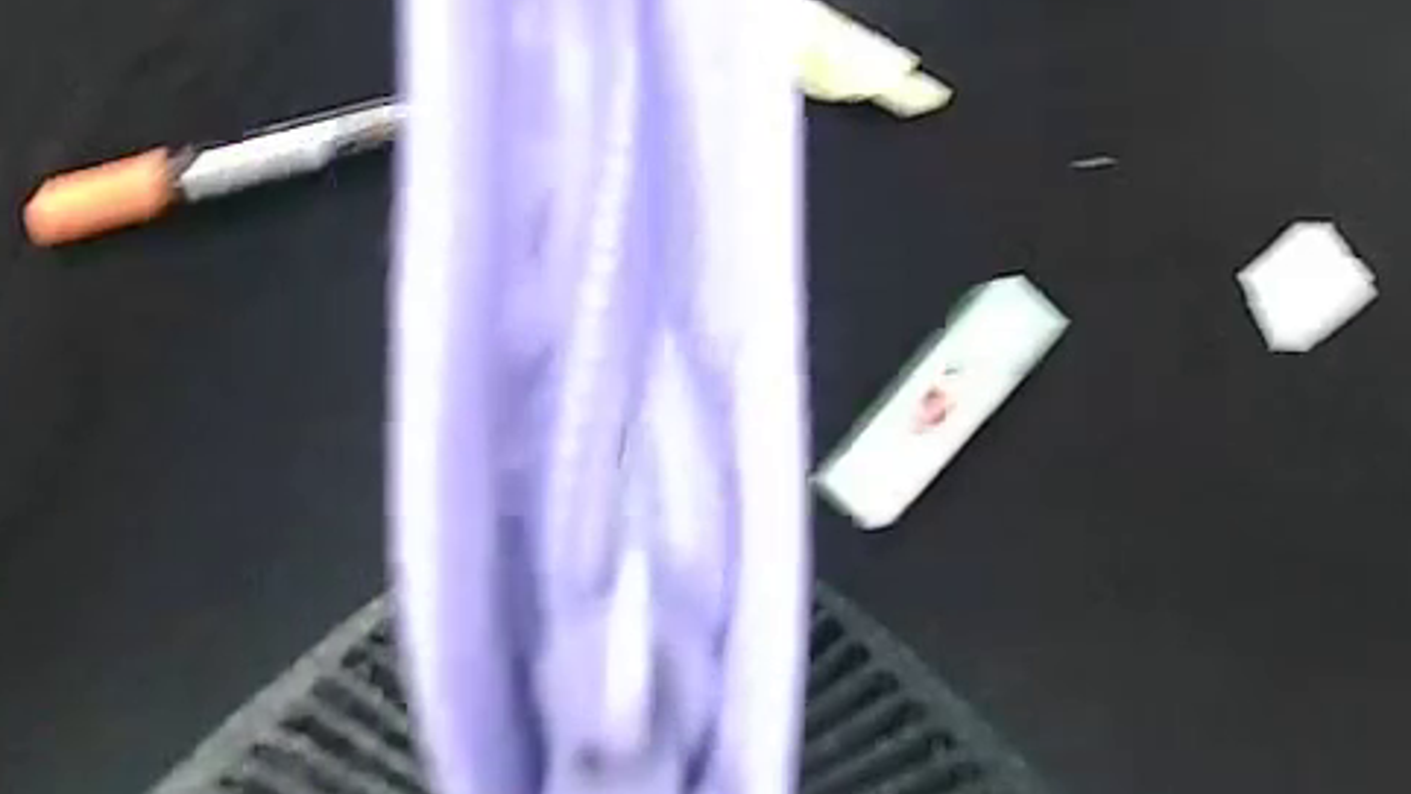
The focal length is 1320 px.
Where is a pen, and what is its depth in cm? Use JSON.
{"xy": [215, 177], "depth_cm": 28.5}
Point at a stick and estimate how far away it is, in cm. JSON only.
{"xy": [867, 51], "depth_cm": 29.9}
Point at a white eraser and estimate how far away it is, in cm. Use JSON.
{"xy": [944, 397], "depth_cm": 29.2}
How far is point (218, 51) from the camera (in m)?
0.29
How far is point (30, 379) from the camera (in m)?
0.28
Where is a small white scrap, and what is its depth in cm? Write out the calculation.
Position in the image: (1307, 291)
Endpoints: (1255, 321), (1351, 249)
Size in the image = √((1351 - 1255)² + (321 - 249)²) = 120 px
Actual size ≈ 3.0 cm
Depth = focal length × actual size / size in the image = 1320 × 3.0 / 120 = 33.0 cm
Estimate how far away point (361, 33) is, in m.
0.29
